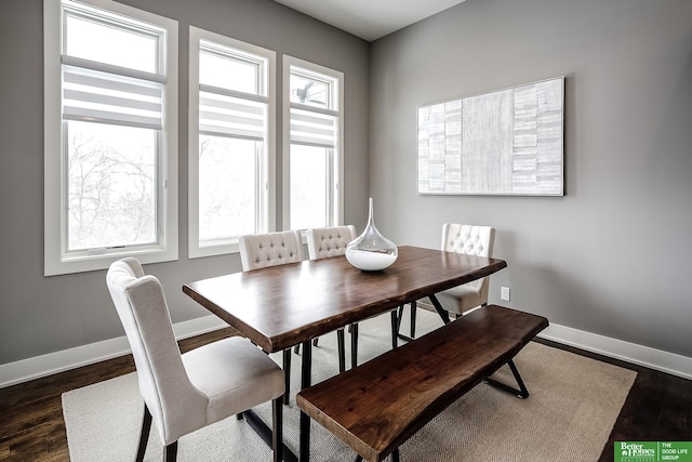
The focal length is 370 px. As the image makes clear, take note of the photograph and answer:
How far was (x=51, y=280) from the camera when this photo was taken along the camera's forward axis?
8.25ft

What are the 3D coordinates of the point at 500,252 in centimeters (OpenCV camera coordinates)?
(144, 20, 342)

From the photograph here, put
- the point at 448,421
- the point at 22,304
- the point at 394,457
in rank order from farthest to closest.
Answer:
the point at 22,304 > the point at 448,421 > the point at 394,457

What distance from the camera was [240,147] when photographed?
11.5ft

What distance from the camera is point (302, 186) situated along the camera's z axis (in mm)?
4047

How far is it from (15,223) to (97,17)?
158cm

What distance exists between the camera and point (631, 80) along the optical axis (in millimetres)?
2623

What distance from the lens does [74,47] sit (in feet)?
8.46

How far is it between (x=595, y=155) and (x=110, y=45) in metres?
3.77

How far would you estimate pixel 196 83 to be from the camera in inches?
122

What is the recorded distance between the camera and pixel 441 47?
3.76m

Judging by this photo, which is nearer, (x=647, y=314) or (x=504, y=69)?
(x=647, y=314)

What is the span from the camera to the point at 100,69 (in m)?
2.62

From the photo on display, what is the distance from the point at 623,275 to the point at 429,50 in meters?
2.78

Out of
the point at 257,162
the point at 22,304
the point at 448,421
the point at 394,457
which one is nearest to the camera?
the point at 394,457

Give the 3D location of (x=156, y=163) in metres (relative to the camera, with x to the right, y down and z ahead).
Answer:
(-1.57, -0.55, 3.01)

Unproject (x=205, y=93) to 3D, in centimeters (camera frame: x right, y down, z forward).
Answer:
(-123, -121, 321)

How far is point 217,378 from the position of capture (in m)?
1.48

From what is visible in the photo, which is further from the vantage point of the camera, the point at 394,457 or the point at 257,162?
the point at 257,162

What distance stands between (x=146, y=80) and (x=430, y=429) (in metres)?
3.11

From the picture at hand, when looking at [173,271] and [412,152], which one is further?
[412,152]

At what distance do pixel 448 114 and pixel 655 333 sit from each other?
8.19 feet

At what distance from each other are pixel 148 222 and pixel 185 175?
0.48m
